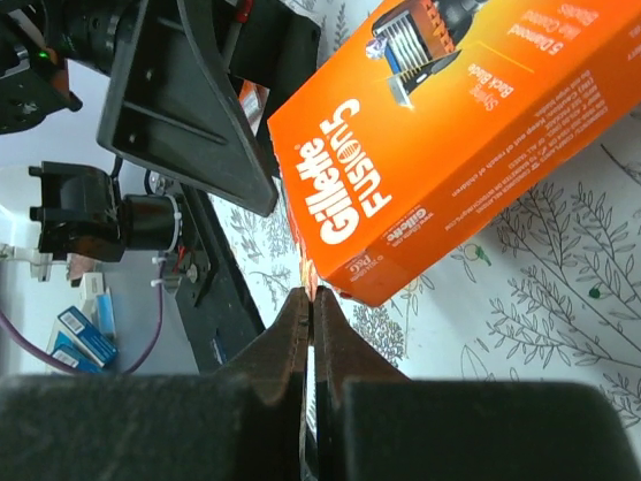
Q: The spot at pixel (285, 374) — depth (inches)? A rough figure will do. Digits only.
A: 3
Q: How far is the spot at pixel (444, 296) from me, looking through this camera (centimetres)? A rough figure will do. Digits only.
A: 22
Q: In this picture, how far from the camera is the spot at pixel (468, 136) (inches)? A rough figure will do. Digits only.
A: 5
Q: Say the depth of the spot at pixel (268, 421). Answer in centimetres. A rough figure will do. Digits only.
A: 4
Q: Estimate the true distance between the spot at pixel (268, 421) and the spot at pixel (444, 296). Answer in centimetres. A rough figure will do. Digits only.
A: 19
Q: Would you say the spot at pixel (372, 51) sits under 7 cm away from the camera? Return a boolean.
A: false
